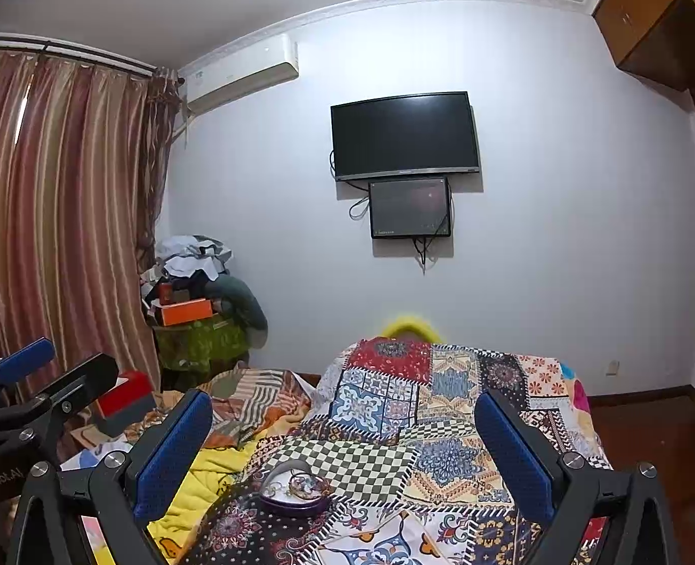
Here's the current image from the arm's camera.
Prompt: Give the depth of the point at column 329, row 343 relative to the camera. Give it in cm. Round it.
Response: 177

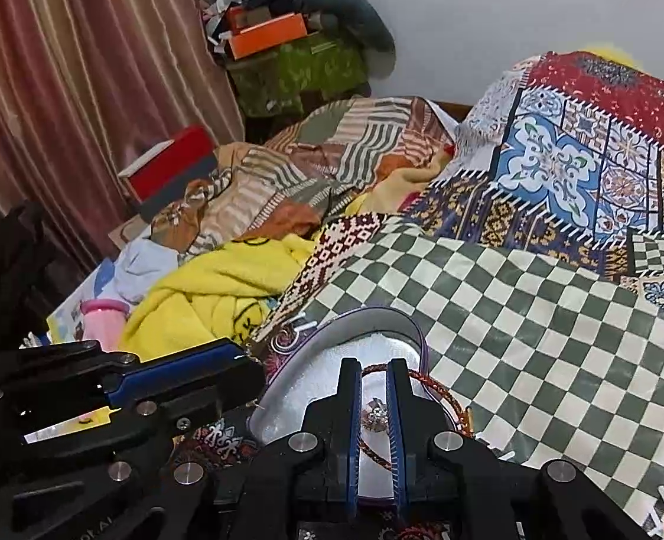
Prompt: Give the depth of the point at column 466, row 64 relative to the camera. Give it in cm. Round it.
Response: 116

